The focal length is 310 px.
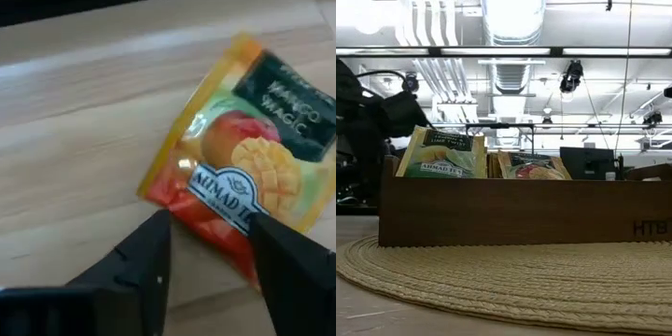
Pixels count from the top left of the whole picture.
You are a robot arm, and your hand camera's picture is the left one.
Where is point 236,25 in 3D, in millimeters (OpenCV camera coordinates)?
(35, -71, 154)

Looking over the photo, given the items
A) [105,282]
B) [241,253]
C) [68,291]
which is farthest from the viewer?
[241,253]

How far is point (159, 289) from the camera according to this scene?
0.259 ft

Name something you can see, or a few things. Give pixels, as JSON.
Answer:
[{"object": "yellow-orange mango tea sachet", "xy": [256, 153]}]

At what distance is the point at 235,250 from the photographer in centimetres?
10.7

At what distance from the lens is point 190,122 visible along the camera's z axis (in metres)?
0.120

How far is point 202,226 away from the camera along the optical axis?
109 mm

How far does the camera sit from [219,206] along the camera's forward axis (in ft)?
0.365

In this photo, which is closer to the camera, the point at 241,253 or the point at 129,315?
the point at 129,315

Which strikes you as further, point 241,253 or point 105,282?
point 241,253

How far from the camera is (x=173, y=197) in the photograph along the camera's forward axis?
0.378 feet

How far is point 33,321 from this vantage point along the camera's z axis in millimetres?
36

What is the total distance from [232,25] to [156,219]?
0.110m

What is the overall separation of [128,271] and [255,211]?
59 millimetres

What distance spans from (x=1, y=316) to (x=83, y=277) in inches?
1.07

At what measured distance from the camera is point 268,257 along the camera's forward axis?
0.087 m

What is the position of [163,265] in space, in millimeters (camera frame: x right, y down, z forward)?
(-1, 26, 84)

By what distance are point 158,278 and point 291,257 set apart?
0.032 meters
